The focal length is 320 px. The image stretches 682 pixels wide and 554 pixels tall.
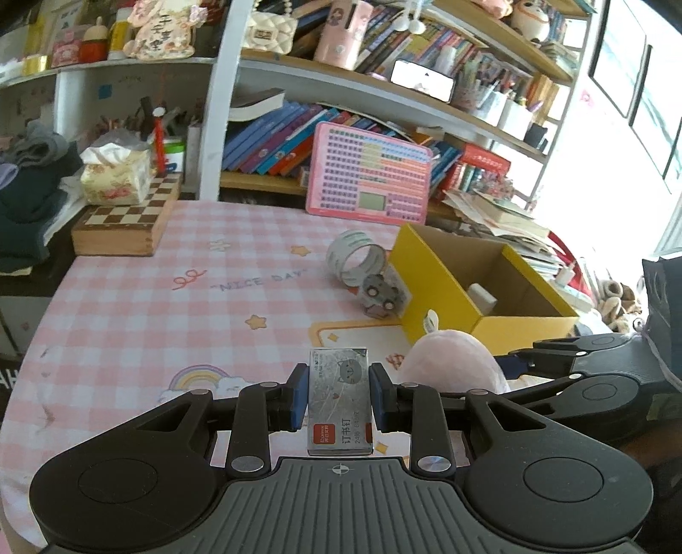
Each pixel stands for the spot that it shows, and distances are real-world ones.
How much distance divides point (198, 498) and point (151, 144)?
723 millimetres

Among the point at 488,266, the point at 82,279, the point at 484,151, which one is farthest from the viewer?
the point at 484,151

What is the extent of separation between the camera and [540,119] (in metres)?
0.759

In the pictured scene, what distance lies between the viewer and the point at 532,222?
764mm

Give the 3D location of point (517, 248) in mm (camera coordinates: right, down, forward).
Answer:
(452, -118, 729)

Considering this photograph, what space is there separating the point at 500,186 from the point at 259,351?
91.2 cm

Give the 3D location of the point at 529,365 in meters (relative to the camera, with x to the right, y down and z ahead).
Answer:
(0.135, 0.052, 0.198)

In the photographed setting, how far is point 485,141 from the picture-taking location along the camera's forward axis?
1026 millimetres

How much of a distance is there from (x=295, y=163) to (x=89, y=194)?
0.472 metres

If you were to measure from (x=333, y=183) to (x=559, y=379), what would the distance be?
639 millimetres

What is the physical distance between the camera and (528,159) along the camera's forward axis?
93.0 cm

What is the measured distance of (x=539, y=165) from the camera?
2.968 ft

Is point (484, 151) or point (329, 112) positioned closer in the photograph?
point (329, 112)

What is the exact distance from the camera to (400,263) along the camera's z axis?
46.9 centimetres

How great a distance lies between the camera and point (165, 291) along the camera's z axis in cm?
37.9

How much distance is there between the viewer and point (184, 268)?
0.428 meters

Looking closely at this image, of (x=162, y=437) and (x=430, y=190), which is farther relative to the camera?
(x=430, y=190)
